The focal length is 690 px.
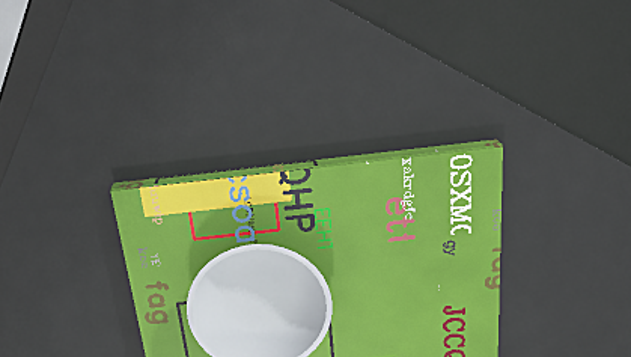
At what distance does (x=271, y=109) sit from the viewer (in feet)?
1.195

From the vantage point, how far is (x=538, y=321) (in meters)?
0.419

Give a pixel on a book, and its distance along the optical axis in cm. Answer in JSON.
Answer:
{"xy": [371, 250], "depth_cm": 38.3}

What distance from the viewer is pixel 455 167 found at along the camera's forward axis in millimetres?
372

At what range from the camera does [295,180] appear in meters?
0.366

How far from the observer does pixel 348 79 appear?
0.363 meters

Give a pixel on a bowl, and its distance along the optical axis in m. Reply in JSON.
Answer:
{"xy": [259, 308], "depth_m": 0.385}

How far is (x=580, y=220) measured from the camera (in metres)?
0.400
